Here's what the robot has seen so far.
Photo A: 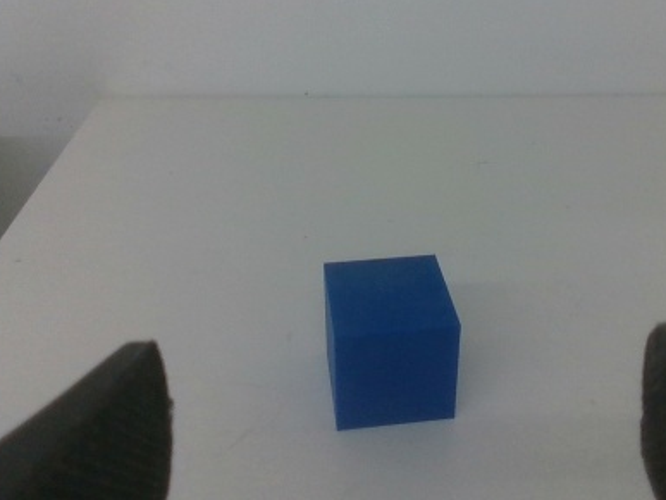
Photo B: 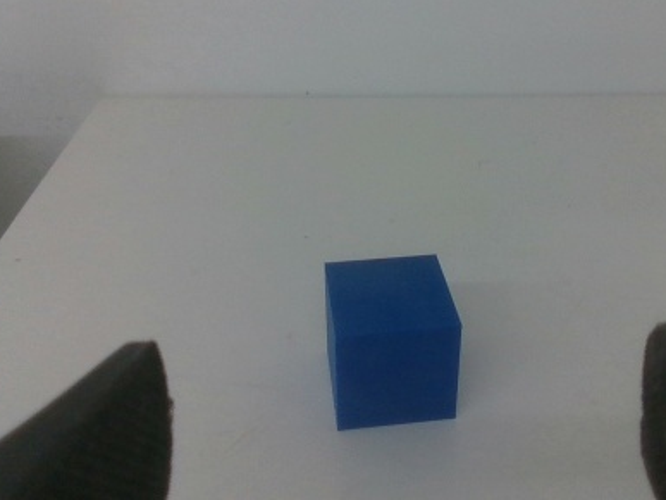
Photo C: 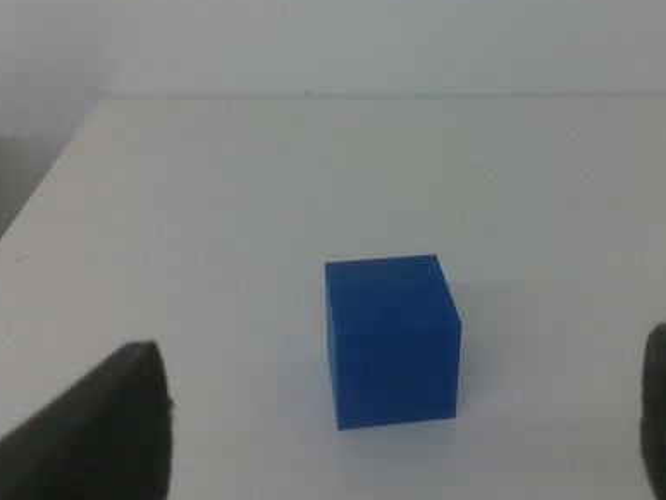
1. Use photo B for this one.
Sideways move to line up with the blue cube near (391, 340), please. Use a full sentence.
The left-right offset of the blue cube near (391, 340) with respect to the end effector is 0.002 meters to the left.
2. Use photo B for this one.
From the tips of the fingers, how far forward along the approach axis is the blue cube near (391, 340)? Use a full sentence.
The approach-axis offset between the TCP and the blue cube near (391, 340) is 0.165 meters.
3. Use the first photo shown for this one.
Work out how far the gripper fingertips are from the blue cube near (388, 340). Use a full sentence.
From the end effector fingertips to the blue cube near (388, 340) it is 0.189 meters.
